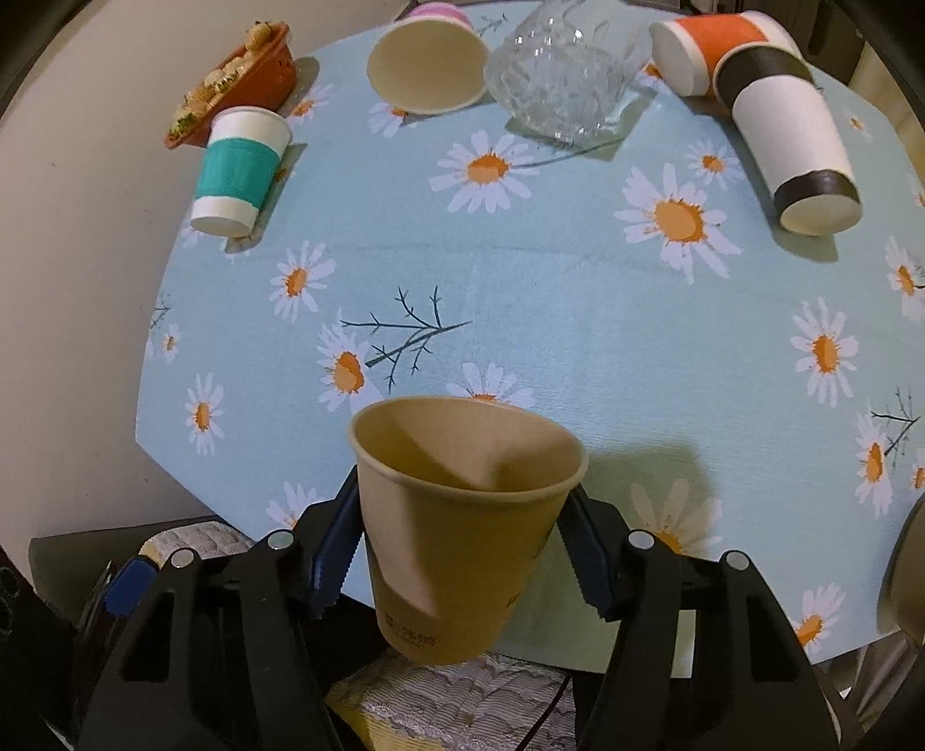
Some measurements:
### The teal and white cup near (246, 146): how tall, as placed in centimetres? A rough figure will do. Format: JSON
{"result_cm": 7}

